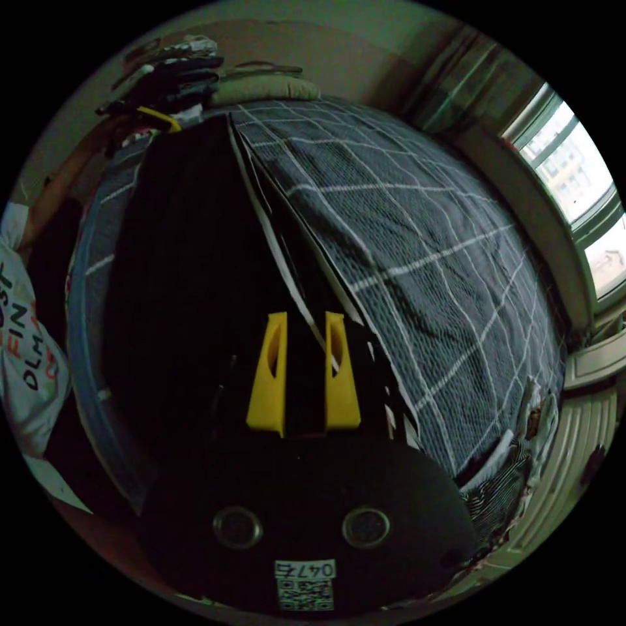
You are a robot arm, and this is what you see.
Straight-line distance, the surface at (227, 182) to the surface at (255, 286): 24 centimeters.
The distance from the camera to the surface at (314, 171) is 33 centimeters.
Along the camera's viewing axis, the surface at (334, 166) is 35 centimeters out.
The surface at (255, 286) lies at roughly 23 centimeters from the camera.
